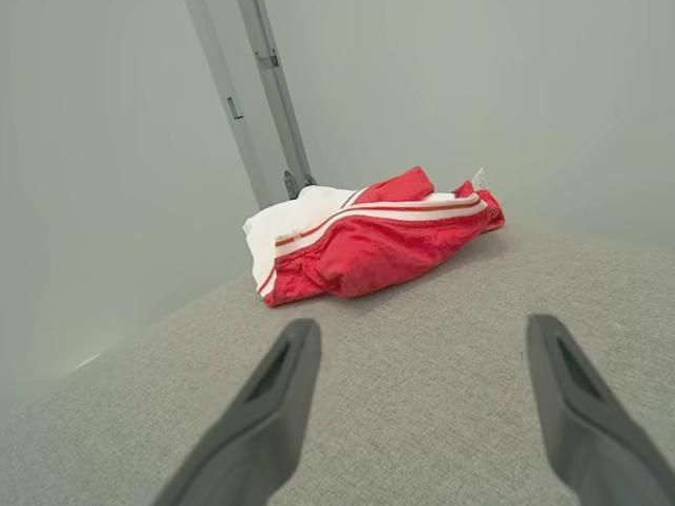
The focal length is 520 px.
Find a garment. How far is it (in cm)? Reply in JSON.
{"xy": [341, 243], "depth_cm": 37.3}
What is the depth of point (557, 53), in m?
0.678
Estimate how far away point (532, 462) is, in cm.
23.4
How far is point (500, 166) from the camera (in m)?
0.828
